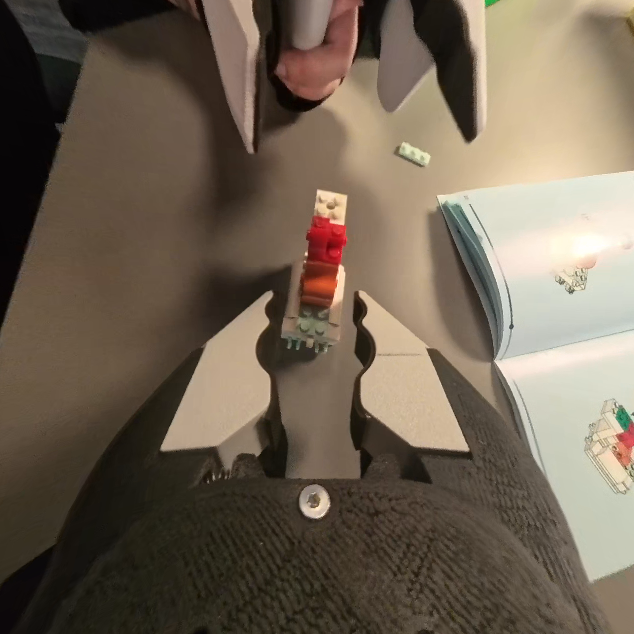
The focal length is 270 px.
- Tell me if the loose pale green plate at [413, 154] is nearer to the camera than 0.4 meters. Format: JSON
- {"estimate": true}
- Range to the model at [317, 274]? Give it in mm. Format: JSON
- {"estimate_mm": 130}
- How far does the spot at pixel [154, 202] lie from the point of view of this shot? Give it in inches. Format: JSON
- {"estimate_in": 6.7}
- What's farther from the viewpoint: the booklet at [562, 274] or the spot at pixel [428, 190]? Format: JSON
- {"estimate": "spot at pixel [428, 190]"}
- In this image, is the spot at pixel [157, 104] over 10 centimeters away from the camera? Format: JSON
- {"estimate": true}
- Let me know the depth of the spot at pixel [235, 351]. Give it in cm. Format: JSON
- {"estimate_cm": 9.3}
